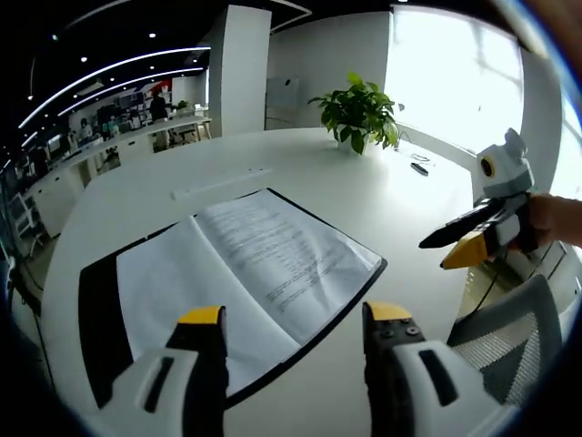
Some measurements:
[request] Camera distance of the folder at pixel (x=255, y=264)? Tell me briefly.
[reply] Maybe 25.6 cm.
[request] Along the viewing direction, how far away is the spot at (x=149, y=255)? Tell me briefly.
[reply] Approximately 25.2 cm.
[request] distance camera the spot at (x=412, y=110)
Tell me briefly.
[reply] Depth: 164.0 cm.
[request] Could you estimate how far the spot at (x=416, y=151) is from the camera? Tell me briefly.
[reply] Around 116.7 cm.
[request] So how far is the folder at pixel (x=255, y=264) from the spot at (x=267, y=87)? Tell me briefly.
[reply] Close to 382.9 cm.
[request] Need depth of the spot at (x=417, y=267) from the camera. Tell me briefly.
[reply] Maybe 27.5 cm.
